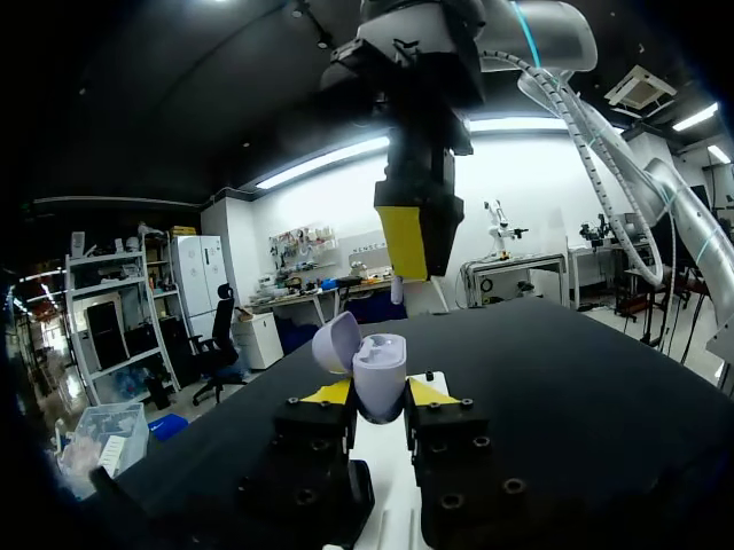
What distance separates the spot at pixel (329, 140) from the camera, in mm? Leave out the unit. 2822
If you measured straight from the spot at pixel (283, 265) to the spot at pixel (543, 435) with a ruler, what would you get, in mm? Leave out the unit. 3803
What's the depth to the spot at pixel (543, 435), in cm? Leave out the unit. 15.4
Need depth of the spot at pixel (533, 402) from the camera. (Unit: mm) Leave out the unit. 206
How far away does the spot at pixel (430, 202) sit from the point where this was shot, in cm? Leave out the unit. 11.0
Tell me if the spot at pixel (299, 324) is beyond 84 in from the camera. yes
